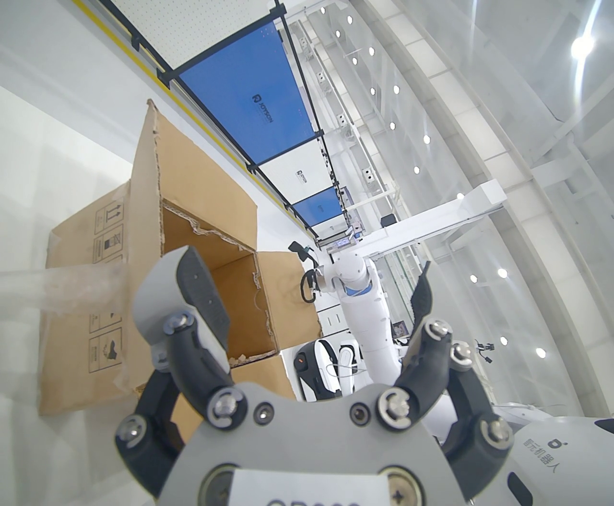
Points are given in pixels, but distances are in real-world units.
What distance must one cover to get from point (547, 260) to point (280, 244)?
466.2cm

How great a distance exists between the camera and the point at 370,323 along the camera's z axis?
0.540 metres

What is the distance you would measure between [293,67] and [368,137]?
210.16 inches

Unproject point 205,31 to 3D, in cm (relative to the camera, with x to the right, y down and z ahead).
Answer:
(-84.4, -172.4, 166.0)

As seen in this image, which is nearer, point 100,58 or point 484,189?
point 100,58

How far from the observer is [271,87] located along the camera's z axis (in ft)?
7.340

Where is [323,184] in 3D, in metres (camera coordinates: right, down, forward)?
(0.179, -1.217, 4.040)

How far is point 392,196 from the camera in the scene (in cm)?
678.6

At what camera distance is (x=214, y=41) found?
1.739 m

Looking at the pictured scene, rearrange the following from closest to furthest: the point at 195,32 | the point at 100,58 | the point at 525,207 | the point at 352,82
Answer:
the point at 100,58
the point at 195,32
the point at 525,207
the point at 352,82

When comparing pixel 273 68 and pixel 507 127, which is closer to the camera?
pixel 273 68

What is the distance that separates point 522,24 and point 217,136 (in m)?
4.803

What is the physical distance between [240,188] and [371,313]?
41.2 centimetres

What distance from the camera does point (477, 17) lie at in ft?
11.833

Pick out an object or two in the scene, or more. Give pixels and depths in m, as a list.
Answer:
- box [206, 240]: 0.423 m

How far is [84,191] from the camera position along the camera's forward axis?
1.178 ft

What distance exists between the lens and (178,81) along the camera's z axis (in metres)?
1.923

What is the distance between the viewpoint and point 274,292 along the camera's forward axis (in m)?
0.508
